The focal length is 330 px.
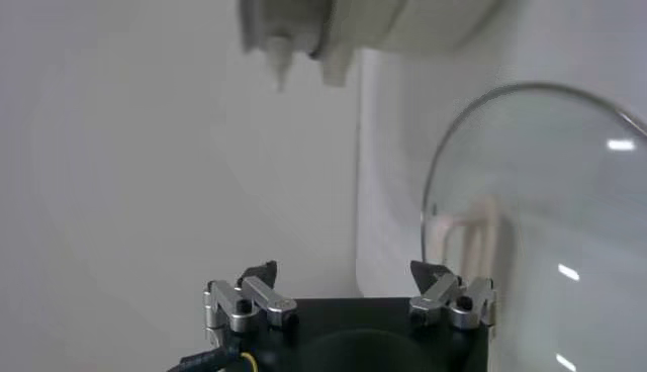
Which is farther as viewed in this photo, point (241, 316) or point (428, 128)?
point (428, 128)

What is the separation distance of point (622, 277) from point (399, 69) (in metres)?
0.359

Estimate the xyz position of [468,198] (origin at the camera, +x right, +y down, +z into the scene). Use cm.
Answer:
(14.5, 0.7, 33.2)

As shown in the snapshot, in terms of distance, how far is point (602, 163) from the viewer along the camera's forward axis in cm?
20.3

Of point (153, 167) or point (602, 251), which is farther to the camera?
point (153, 167)

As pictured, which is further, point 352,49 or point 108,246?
point 108,246

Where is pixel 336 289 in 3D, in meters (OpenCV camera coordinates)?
(0.028, 0.217, 0.738)

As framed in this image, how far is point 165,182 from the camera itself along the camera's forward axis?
0.623 metres

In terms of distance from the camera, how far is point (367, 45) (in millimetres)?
295

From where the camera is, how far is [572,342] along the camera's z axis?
0.228 m

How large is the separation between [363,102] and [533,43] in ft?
1.294

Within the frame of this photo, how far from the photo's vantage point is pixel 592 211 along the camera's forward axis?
21.0 centimetres

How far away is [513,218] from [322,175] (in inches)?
17.39

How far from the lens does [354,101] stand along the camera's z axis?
0.670 meters

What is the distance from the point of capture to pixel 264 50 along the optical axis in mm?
292

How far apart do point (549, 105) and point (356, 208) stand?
49.3cm

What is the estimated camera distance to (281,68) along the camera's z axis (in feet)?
0.944
